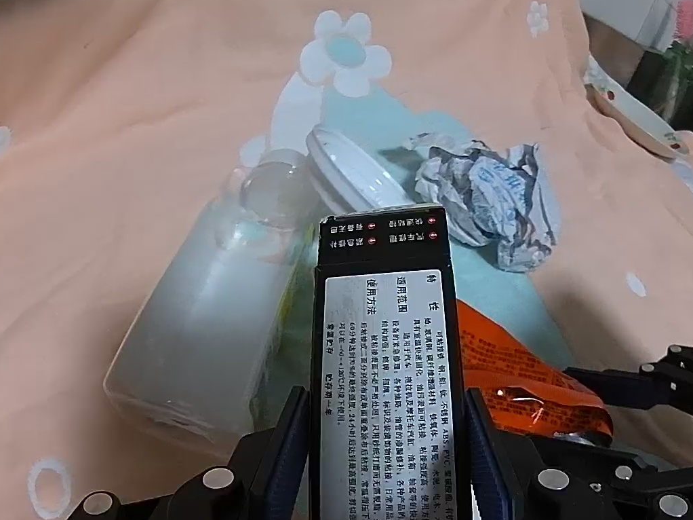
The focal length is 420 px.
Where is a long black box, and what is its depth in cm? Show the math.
Pixel: (388, 397)
Opposite edges: (310, 414), (464, 412)
Apparent size = √((464 − 310)² + (414 − 412)²) = 154 px
True size ≈ 4.2 cm
Depth = focal length × true size ÷ apparent size = 420 × 4.2 ÷ 154 = 11.5 cm
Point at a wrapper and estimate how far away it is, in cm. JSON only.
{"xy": [526, 369], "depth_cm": 17.5}
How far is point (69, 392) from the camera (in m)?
0.146
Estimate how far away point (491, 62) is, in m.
0.410
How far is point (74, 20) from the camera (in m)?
0.182
